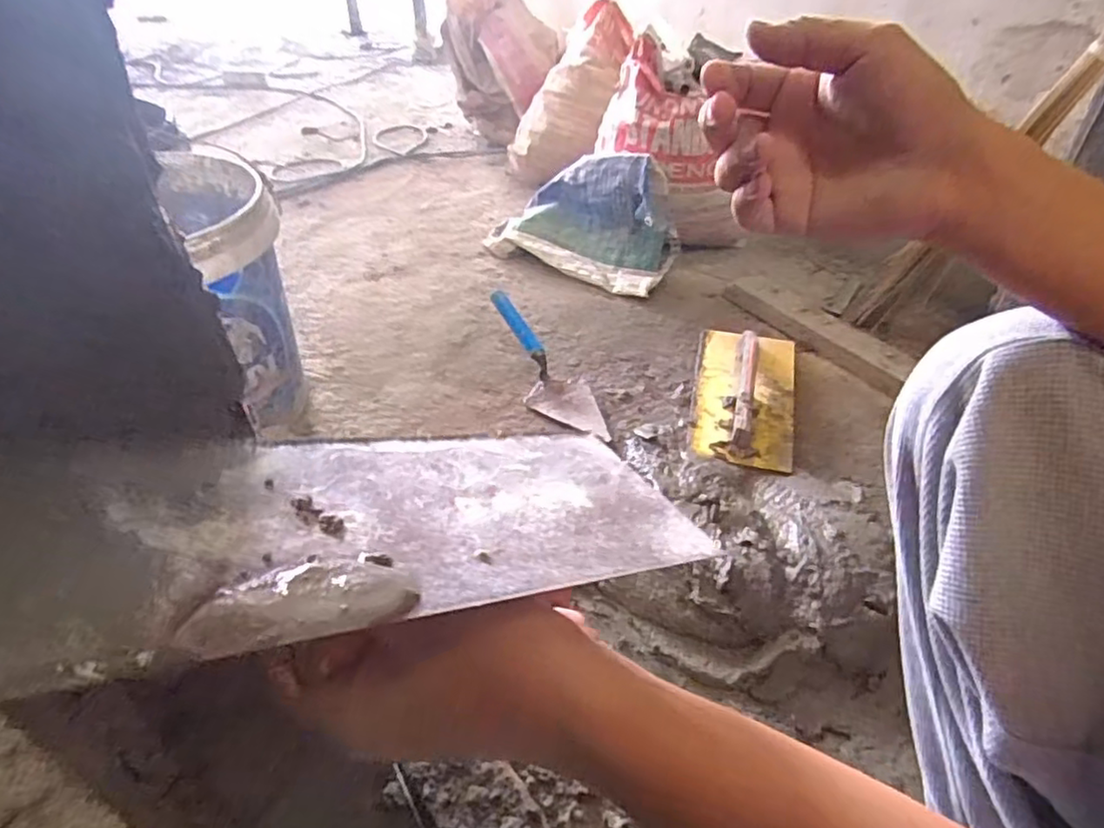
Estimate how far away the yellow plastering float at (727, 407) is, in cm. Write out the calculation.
Opposite edges: (746, 330), (746, 467)
True size ~ 20.8 cm
Apparent size = 467 - 330 = 137 px
Focal length ~ 650 px
Depth = focal length * true size / apparent size = 650 * 20.8 / 137 = 98.7 cm
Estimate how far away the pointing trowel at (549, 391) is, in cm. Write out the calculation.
Opposite edges: (491, 301), (611, 435)
True size ~ 27.9 cm
Apparent size = sqrt((611 - 491)**2 + (435 - 301)**2) = 180 px
Depth = focal length * true size / apparent size = 650 * 27.9 / 180 = 100.8 cm
